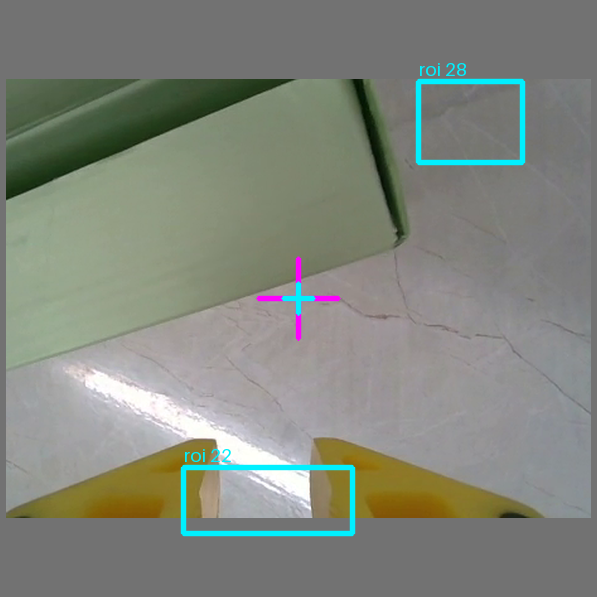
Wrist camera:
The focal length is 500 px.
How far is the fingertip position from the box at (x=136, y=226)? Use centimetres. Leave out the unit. 5.5
